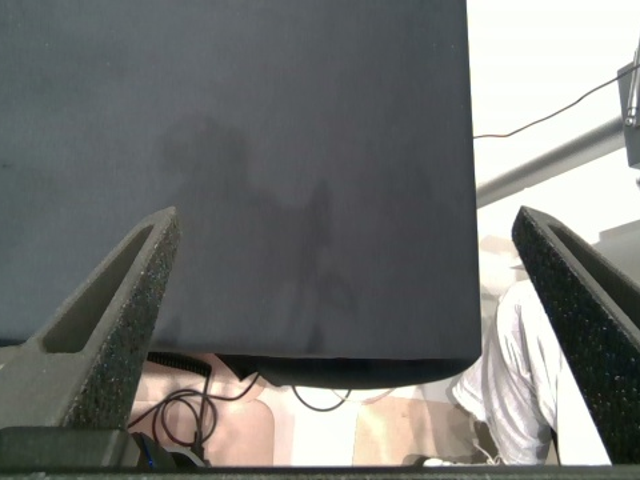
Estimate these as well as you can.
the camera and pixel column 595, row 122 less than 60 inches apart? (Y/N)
Y
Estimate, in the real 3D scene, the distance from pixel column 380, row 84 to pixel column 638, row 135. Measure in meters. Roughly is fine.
It comes to 0.48 meters.
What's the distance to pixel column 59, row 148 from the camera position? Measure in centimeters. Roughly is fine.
About 29 centimeters.
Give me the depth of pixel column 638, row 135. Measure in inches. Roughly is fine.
Roughly 25 inches from the viewpoint.
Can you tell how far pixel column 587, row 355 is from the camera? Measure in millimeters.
Around 93 millimeters.
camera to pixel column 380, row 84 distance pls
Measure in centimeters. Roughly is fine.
Maybe 38 centimeters.
